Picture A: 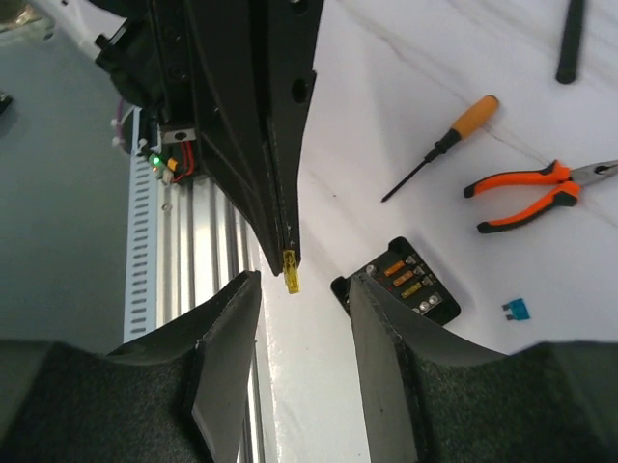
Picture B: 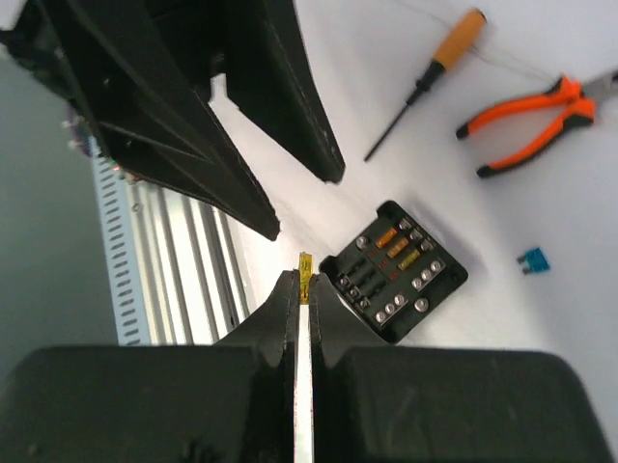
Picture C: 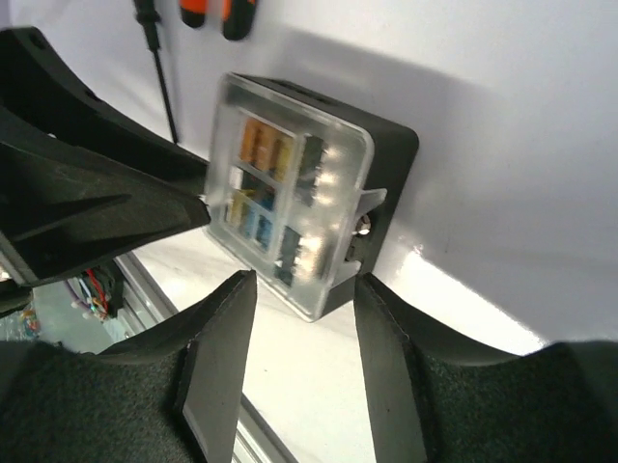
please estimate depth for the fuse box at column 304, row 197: 148 mm.
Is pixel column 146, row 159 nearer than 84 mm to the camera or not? No.
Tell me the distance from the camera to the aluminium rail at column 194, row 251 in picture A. 434 mm.
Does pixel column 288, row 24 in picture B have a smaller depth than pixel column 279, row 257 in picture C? Yes.
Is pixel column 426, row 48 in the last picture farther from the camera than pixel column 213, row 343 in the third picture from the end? Yes.
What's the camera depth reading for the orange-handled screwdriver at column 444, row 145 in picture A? 394 mm.
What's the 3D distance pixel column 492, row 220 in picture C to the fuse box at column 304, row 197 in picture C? 71 mm.
